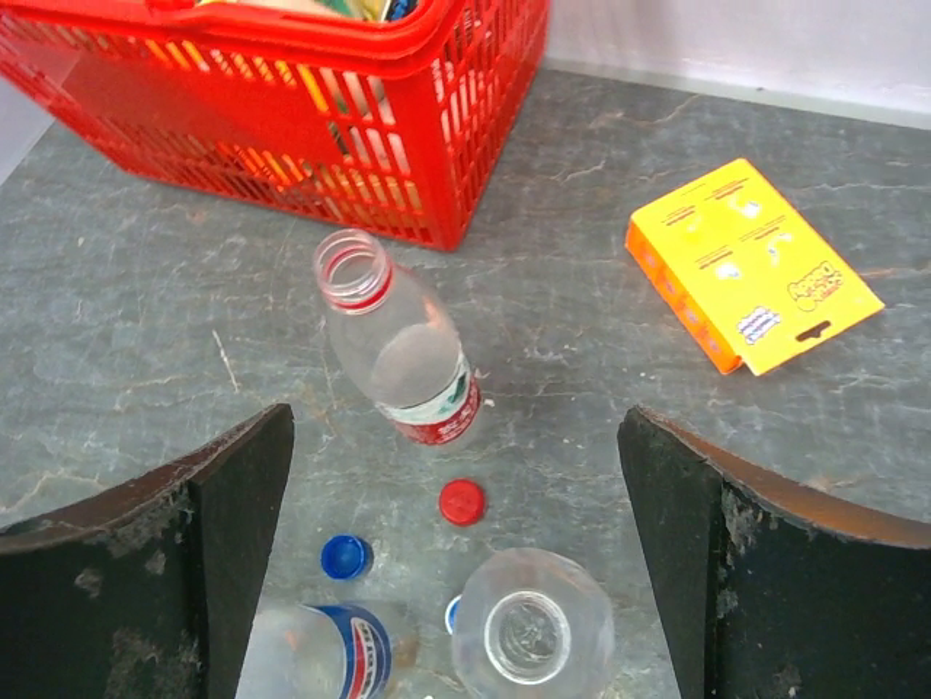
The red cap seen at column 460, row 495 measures 3 centimetres across.
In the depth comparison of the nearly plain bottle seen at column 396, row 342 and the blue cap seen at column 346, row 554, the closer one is the nearly plain bottle.
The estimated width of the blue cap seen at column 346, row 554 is 4 centimetres.
